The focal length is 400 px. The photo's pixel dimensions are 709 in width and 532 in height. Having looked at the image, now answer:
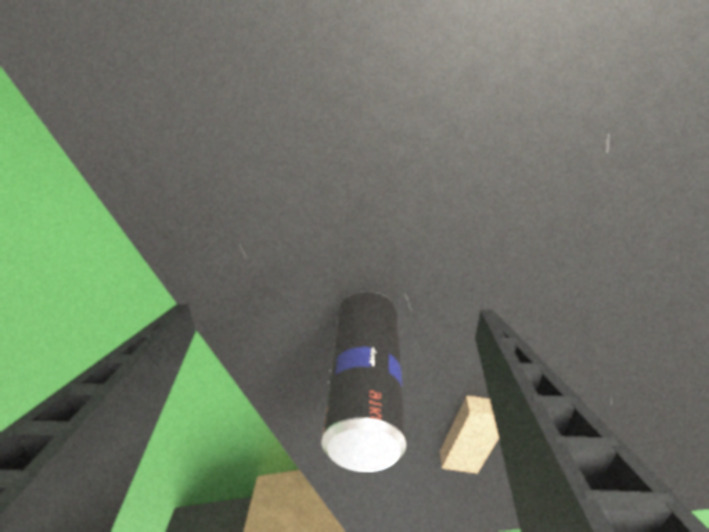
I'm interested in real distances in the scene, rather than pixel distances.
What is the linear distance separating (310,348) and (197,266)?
0.427 feet

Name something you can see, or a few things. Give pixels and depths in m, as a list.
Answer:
- box (470, 437): 0.422 m
- can (364, 385): 0.261 m

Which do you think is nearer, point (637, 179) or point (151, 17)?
point (151, 17)

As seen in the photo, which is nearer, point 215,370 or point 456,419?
point 456,419

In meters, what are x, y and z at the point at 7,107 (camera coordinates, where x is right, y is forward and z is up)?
(-0.764, 0.890, 0.349)

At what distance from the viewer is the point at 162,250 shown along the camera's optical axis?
0.337 metres

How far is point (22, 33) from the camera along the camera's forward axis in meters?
0.253

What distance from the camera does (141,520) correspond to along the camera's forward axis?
1.947 meters

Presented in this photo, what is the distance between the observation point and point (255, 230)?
0.323 metres

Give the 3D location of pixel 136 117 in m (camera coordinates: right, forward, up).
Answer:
(-0.150, 0.278, 0.102)

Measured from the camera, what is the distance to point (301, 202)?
30.7cm

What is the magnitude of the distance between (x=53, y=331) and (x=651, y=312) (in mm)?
1522

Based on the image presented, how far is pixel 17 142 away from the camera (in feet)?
3.060

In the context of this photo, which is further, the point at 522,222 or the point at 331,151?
the point at 522,222

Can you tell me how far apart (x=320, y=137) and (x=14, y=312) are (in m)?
1.407

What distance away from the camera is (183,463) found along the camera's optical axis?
165.2cm

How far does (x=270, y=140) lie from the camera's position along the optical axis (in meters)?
0.282

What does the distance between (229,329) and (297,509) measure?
1404 mm
